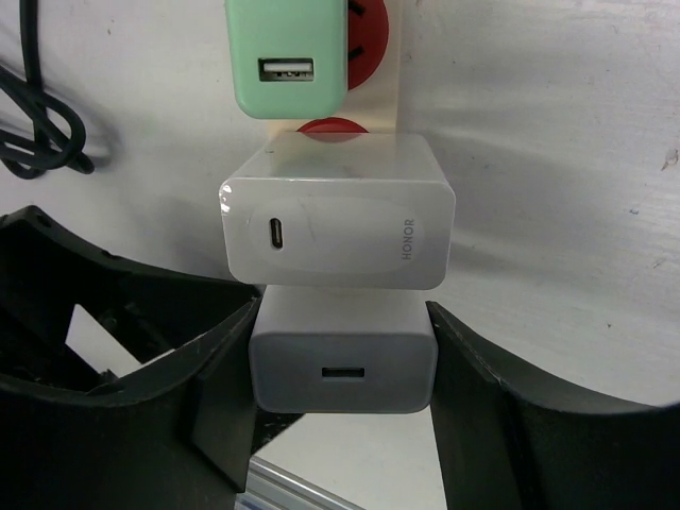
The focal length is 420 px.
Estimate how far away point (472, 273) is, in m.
0.186
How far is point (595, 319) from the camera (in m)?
0.172
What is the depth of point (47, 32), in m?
0.229
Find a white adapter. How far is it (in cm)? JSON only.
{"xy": [324, 209], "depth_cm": 10.1}
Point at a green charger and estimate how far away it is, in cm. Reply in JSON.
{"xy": [289, 43], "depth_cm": 10.3}
